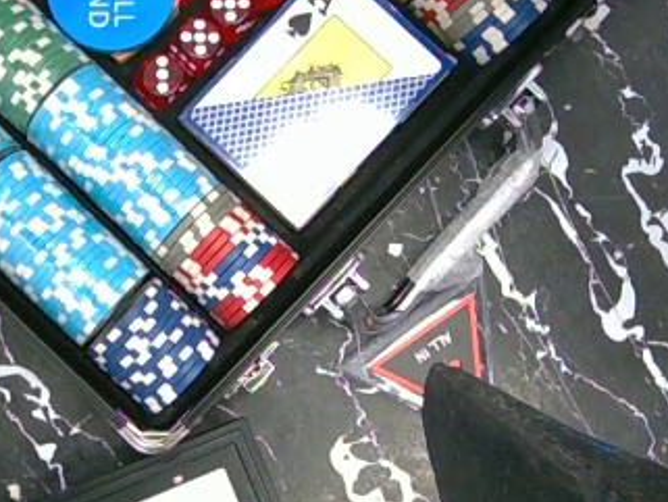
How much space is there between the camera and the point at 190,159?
0.999ft

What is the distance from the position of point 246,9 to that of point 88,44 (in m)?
0.064

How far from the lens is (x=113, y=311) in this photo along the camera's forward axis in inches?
11.31

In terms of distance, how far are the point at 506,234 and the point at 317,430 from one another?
0.384 feet

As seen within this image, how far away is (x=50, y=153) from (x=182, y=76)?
0.200 feet

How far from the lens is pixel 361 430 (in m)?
0.346

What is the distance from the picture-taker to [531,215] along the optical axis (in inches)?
14.60

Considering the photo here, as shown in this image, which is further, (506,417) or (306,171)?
(306,171)

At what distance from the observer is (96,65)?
30.5cm

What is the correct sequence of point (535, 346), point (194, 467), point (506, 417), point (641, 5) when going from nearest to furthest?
point (506, 417)
point (194, 467)
point (535, 346)
point (641, 5)

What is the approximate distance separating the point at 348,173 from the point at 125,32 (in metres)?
0.103

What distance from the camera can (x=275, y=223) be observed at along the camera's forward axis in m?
0.320

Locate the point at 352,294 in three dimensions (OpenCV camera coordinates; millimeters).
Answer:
(6, 17, 321)

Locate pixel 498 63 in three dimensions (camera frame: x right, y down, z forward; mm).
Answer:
(63, -73, 337)

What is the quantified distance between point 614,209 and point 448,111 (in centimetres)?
9.6

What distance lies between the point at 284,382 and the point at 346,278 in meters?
0.057

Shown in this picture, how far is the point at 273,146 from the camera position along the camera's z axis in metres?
0.320

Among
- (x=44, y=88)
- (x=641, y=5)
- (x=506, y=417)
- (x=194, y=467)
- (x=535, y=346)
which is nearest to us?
(x=506, y=417)

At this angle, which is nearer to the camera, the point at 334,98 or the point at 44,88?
the point at 44,88

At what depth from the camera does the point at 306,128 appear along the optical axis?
1.058 ft

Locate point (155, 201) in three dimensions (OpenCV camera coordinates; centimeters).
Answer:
(-6.6, -1.8, 29.4)

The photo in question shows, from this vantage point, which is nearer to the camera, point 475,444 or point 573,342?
point 475,444

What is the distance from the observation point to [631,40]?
1.274ft
